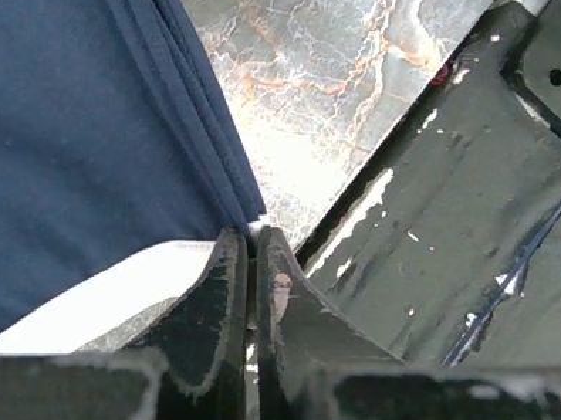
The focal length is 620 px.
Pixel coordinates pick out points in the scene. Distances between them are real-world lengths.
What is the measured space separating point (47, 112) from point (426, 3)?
0.131 m

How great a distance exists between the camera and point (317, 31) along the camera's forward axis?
0.659 feet

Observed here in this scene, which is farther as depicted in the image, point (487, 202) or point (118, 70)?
point (487, 202)

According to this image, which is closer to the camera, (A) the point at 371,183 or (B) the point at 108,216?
(B) the point at 108,216

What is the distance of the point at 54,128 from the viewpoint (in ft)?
0.572

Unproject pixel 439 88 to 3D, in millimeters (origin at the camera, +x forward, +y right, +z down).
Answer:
(214, 56, -43)

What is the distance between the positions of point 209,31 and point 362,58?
5.2 centimetres

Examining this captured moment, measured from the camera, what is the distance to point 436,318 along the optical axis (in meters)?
0.218

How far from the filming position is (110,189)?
0.593 ft

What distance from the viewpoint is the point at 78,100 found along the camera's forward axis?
0.567 ft

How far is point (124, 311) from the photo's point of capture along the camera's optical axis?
0.615ft

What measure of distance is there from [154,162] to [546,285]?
146mm

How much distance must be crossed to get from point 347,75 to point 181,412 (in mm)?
175

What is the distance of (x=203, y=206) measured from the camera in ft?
0.604

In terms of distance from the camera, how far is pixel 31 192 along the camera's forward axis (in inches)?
6.93

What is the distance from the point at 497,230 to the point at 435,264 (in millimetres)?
27

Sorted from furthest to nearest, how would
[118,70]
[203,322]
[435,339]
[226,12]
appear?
[435,339], [226,12], [118,70], [203,322]

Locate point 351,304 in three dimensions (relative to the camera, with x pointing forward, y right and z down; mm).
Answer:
(211, 24, 31)

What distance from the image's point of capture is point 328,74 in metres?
0.203

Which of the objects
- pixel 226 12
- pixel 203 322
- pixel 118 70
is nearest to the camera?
pixel 203 322

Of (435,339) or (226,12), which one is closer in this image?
(226,12)

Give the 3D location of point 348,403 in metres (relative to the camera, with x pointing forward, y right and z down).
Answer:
(0.033, 0.004, 0.010)

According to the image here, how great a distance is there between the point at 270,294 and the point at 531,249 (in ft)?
0.496
